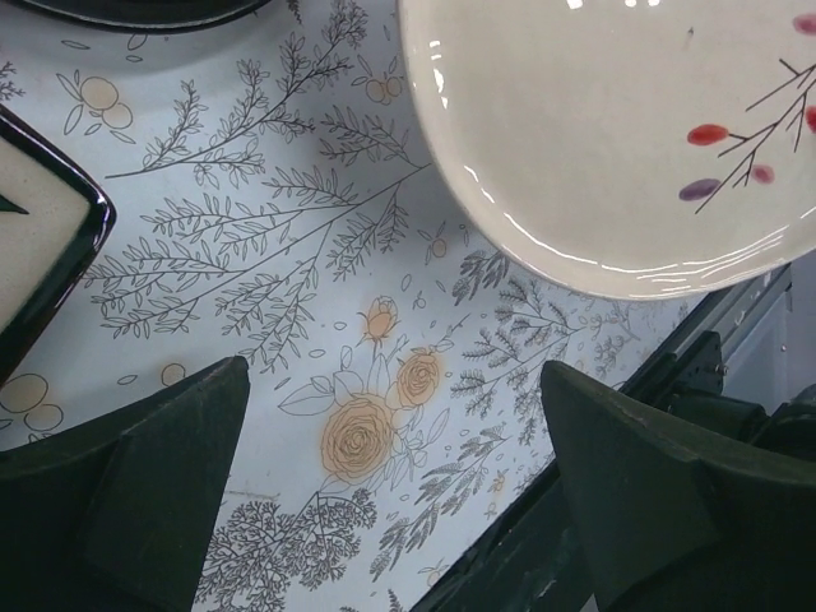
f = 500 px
**Is the black flowered plate at pixel (58, 217) on the left or right of the gripper as seen in the photo?**
left

